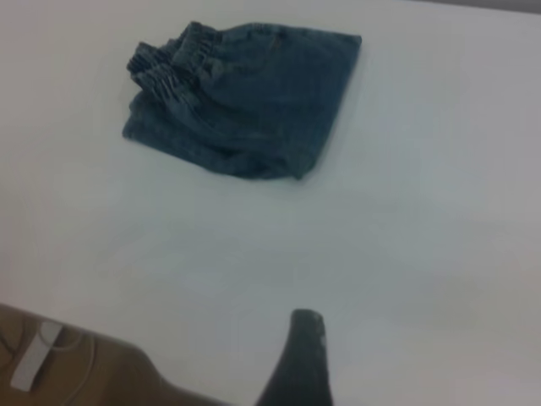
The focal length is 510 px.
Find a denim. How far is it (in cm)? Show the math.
Pixel: (239, 101)
Edges: (139, 85), (336, 111)
Size in pixels = sqrt((336 - 139)**2 + (111 - 85)**2) = 199 px
True size ~ 24.1 cm
Depth = focal length * true size / size in pixels = 510 * 24.1 / 199 = 61.8 cm
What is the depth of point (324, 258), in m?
0.537
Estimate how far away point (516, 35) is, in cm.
67.2
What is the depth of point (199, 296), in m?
0.535
